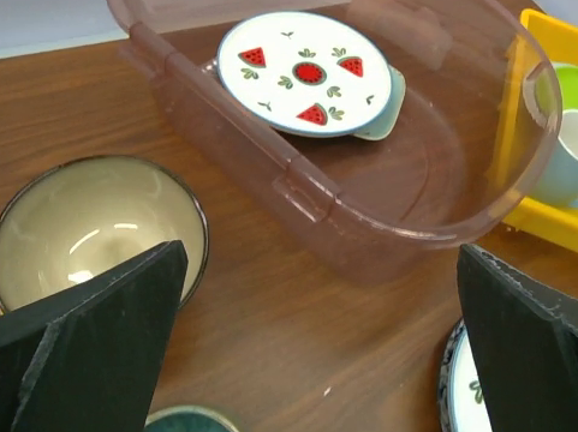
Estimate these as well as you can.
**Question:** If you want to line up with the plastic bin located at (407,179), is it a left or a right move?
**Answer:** right

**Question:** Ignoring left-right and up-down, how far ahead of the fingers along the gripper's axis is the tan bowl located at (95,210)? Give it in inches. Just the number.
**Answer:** 4.9

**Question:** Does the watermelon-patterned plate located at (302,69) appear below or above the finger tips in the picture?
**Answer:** above

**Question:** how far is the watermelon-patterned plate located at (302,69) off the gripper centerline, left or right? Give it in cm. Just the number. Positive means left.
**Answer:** +4.1

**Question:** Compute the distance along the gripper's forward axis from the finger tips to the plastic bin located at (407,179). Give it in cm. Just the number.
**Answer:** 28.1

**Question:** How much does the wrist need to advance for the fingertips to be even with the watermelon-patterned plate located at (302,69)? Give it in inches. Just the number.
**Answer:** 15.3

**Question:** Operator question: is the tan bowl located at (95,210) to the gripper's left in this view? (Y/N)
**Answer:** Y

